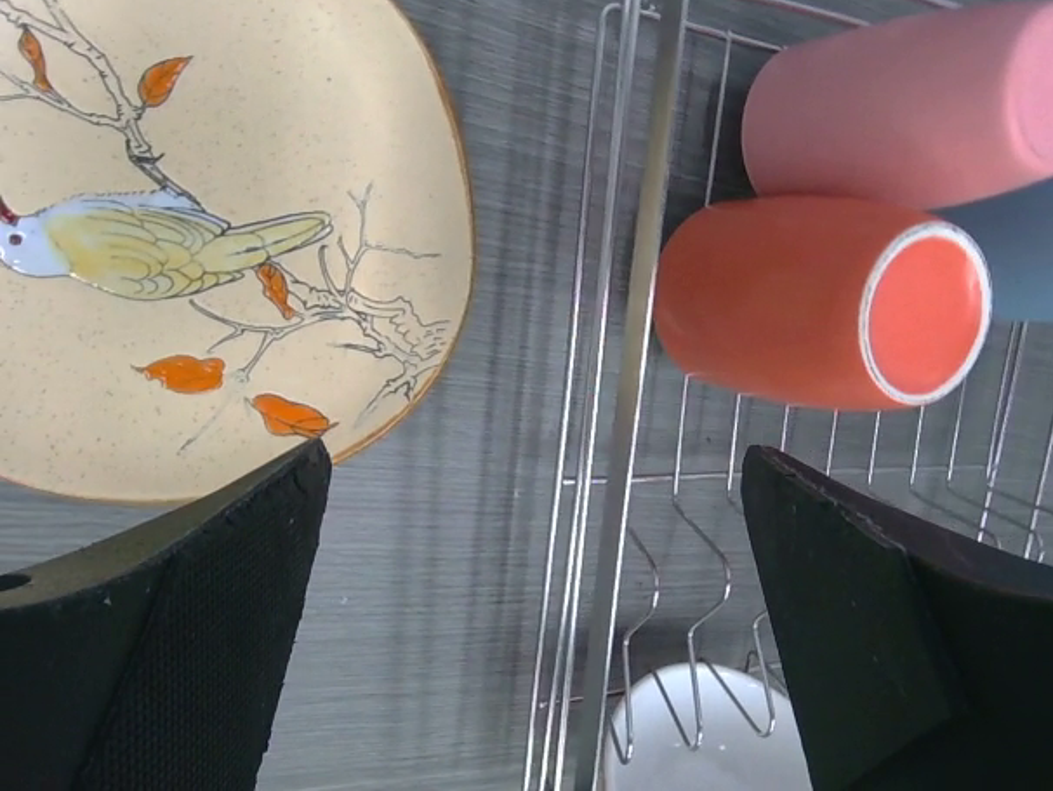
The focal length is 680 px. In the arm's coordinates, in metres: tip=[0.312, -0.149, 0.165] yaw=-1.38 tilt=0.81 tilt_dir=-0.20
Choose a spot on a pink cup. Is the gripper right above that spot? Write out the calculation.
Pink cup: pixel (940, 108)
Going straight down, the gripper lands at: (427, 382)
Offset right in the image: about 0.149 m
Offset up in the image: about 0.095 m
Image right, in the arm's axes = (cos(yaw), sin(yaw)) = (cos(-1.38), sin(-1.38)) = (0.190, -0.982)
Image up, in the arm's axes = (-sin(yaw), cos(yaw)) = (0.982, 0.190)
Move = offset right * image right + offset up * image up = 0.149 * (0.190, -0.982) + 0.095 * (0.982, 0.190) = (0.122, -0.128) m
Goal = tip + move = (0.312, -0.149) + (0.122, -0.128) = (0.434, -0.277) m
Length of the move = sqrt(0.122^2 + (-0.128)^2) = 0.177 m
Lined up (within 0.02 m)? 0.177 >= 0.02, so no
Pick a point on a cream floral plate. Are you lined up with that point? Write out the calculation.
Cream floral plate: pixel (237, 233)
Going straight down, the gripper lands at: (427, 382)
Offset right in the image: about -0.065 m
Offset up in the image: about 0.055 m
Image right, in the arm's axes = (cos(yaw), sin(yaw)) = (cos(-1.38), sin(-1.38)) = (0.190, -0.982)
Image up, in the arm's axes = (-sin(yaw), cos(yaw)) = (0.982, 0.190)
Move = offset right * image right + offset up * image up = -0.065 * (0.190, -0.982) + 0.055 * (0.982, 0.190) = (0.042, 0.074) m
Goal = tip + move = (0.312, -0.149) + (0.042, 0.074) = (0.354, -0.075) m
Length of the move = sqrt(0.042^2 + 0.074^2) = 0.085 m
Lined up (within 0.02 m)? 0.085 >= 0.02, so no
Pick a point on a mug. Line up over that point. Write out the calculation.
Mug: pixel (821, 303)
Going straight down, the gripper lands at: (427, 382)
Offset right in the image: about 0.102 m
Offset up in the image: about 0.032 m
Image right, in the arm's axes = (cos(yaw), sin(yaw)) = (cos(-1.38), sin(-1.38)) = (0.190, -0.982)
Image up, in the arm's axes = (-sin(yaw), cos(yaw)) = (0.982, 0.190)
Move = offset right * image right + offset up * image up = 0.102 * (0.190, -0.982) + 0.032 * (0.982, 0.190) = (0.051, -0.094) m
Goal = tip + move = (0.312, -0.149) + (0.051, -0.094) = (0.363, -0.243) m
Length of the move = sqrt(0.051^2 + (-0.094)^2) = 0.107 m
Lined up to begin with (within 0.02 m)? 0.107 >= 0.02, so no
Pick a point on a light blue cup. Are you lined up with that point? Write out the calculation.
Light blue cup: pixel (1045, 233)
Going straight down, the gripper lands at: (427, 382)
Offset right in the image: about 0.246 m
Offset up in the image: about 0.058 m
Image right, in the arm's axes = (cos(yaw), sin(yaw)) = (cos(-1.38), sin(-1.38)) = (0.190, -0.982)
Image up, in the arm's axes = (-sin(yaw), cos(yaw)) = (0.982, 0.190)
Move = offset right * image right + offset up * image up = 0.246 * (0.190, -0.982) + 0.058 * (0.982, 0.190) = (0.104, -0.231) m
Goal = tip + move = (0.312, -0.149) + (0.104, -0.231) = (0.416, -0.380) m
Length of the move = sqrt(0.104^2 + (-0.231)^2) = 0.253 m
Lined up (within 0.02 m)? 0.253 >= 0.02, so no
